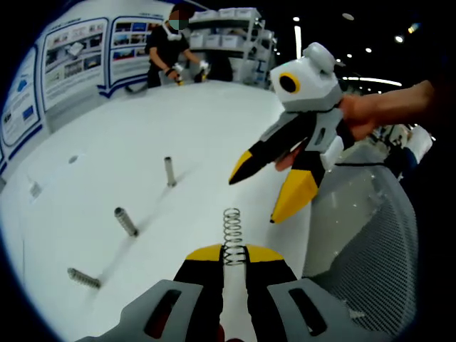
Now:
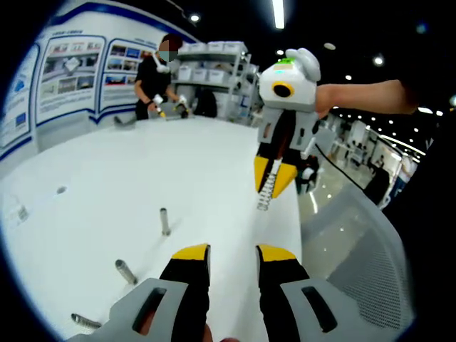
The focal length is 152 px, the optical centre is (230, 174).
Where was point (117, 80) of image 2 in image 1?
[126, 54]
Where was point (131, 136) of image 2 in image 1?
[144, 103]
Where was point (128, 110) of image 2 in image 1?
[140, 81]
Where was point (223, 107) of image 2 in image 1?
[238, 71]
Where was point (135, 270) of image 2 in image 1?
[137, 221]
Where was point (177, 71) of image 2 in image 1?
[188, 39]
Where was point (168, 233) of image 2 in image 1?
[174, 184]
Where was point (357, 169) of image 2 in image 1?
[374, 144]
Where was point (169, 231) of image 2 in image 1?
[175, 182]
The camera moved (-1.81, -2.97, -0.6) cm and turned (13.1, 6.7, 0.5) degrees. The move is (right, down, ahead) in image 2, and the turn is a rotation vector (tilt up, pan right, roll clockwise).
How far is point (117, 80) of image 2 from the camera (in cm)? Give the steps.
Same point in image 1: (126, 54)
Lens distortion: too large to triangulate
Estimated depth ≈ 140.4 cm
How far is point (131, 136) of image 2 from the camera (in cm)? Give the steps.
Same point in image 1: (144, 103)
Lens distortion: too large to triangulate
Estimated depth ≈ 66.7 cm
